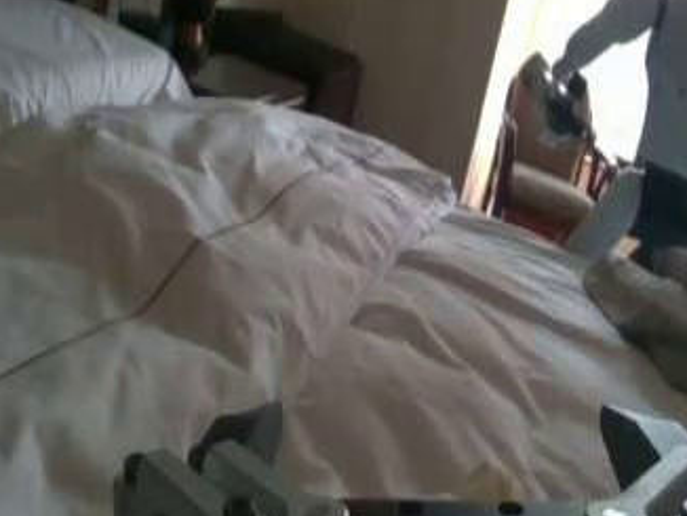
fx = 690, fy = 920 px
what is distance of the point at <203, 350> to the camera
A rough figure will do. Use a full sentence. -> The distance between the lens and the point at <203, 350> is 69 cm.
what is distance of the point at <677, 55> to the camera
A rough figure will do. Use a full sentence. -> The distance between the lens and the point at <677, 55> is 171 cm.
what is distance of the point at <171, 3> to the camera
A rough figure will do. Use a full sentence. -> The distance between the lens and the point at <171, 3> is 216 cm.
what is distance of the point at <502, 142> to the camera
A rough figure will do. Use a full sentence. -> The distance between the lens and the point at <502, 142> is 348 cm.
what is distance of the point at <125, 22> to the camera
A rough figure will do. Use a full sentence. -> The distance between the lens and the point at <125, 22> is 195 cm.
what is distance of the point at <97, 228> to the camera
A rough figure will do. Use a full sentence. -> The distance between the lens and the point at <97, 228> is 82 cm.
